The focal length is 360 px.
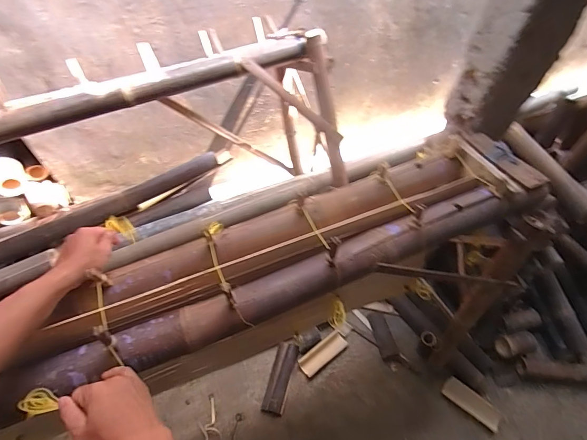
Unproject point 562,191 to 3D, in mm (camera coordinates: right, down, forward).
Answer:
(831, -89, 1102)

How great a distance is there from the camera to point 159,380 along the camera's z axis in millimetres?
901

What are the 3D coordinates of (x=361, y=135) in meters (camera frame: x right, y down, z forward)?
(0.346, -0.429, 1.807)

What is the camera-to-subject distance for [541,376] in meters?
1.374

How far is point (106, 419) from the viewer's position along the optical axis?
42.9 cm

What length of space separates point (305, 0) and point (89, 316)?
1.165 meters

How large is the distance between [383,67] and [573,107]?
2.463 ft

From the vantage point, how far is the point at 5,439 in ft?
1.845

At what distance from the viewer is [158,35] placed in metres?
1.118

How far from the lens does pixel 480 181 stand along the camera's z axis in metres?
0.750

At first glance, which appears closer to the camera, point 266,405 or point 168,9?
point 168,9

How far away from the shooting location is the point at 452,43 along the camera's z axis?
62.81 inches

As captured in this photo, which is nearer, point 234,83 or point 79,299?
point 79,299

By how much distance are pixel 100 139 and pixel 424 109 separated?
1523 millimetres

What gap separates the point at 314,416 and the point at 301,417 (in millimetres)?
49

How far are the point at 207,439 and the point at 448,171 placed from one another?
1219 mm

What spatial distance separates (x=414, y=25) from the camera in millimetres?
1486

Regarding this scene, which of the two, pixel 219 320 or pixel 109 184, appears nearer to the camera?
pixel 219 320

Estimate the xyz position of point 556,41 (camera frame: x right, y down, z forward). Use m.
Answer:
(0.591, -0.402, 0.800)

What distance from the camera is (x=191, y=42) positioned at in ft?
3.800

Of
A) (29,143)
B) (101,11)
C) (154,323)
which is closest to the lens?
(154,323)

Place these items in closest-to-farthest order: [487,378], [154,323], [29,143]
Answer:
[154,323] → [29,143] → [487,378]

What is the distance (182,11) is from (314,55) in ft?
1.442
